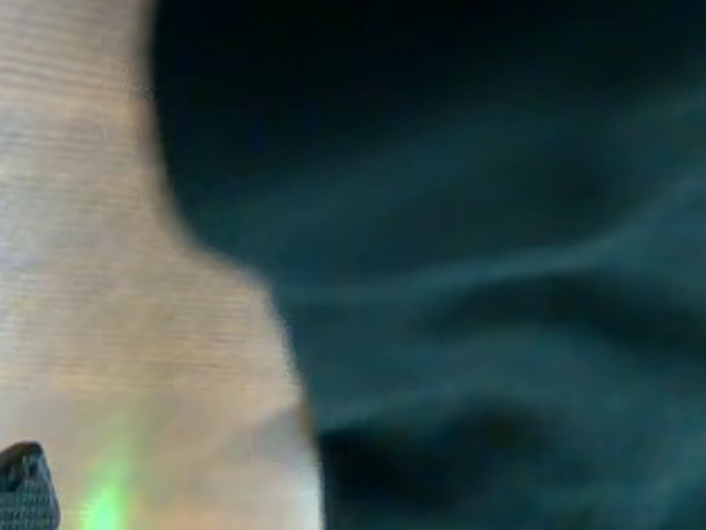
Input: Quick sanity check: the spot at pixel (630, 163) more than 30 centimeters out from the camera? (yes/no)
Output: no
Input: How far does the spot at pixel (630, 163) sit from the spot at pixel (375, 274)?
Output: 4.5 centimeters
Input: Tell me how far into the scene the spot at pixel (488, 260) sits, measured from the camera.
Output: 12.5 centimeters
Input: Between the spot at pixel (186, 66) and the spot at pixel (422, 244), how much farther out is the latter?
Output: 2.4 centimeters
